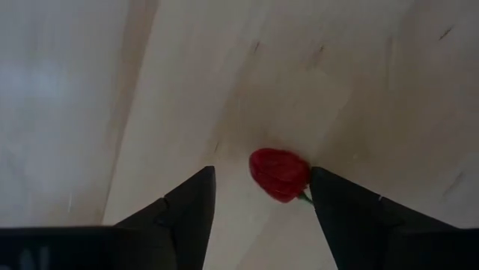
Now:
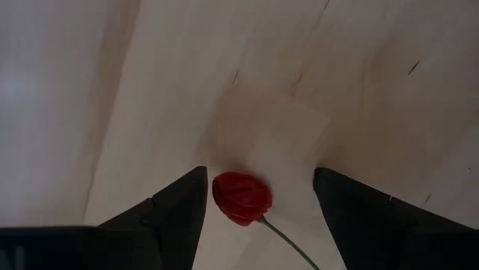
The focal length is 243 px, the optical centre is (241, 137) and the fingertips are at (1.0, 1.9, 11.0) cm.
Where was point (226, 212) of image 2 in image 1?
[265, 187]
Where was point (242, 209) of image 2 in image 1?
[281, 185]
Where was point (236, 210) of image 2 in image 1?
[275, 185]
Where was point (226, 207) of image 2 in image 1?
[264, 182]
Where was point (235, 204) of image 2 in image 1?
[273, 179]
